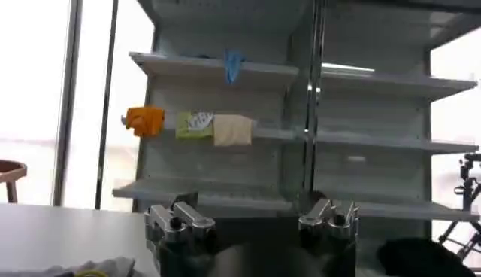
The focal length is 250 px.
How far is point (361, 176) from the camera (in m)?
1.63
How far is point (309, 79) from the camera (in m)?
1.15
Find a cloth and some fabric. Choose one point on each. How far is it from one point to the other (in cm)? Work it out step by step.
Cloth: pixel (233, 126), depth ≈ 125.2 cm
Fabric: pixel (194, 127), depth ≈ 124.0 cm
Difference in the image plane ≈ 19.4 cm
Depth difference = 125.2 − 124.0 = 1.2 cm
Distance = √(difference in the image plane² + depth difference²) = √(19.4² + 1.2²) = 19.4 cm
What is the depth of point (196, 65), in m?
1.30
